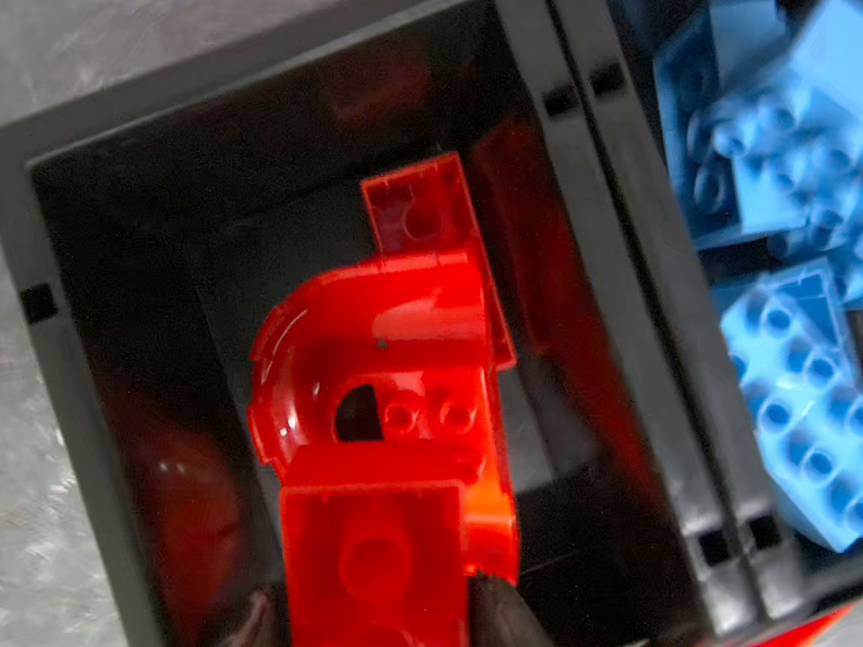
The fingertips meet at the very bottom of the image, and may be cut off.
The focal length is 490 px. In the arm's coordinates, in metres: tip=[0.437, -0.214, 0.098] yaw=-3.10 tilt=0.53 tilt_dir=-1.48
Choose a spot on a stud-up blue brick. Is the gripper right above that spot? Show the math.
Stud-up blue brick: at (842, 452)
Going straight down, the gripper lands at: (374, 618)
Offset right in the image ~ 0.124 m
Offset up in the image ~ 0.023 m
Image right, in the arm's axes = (cos(yaw), sin(yaw)) = (cos(-3.10), sin(-3.10)) = (-0.999, -0.042)
Image up, in the arm's axes = (-sin(yaw), cos(yaw)) = (0.042, -0.999)
Move = offset right * image right + offset up * image up = 0.124 * (-0.999, -0.042) + 0.023 * (0.042, -0.999) = (-0.123, -0.028) m
New position = tip + move = (0.437, -0.214) + (-0.123, -0.028) = (0.314, -0.242) m
Distance to move = sqrt((-0.123)**2 + (-0.028)**2) = 0.126 m
Lined up (within 0.02 m)? 0.126 >= 0.02, so no
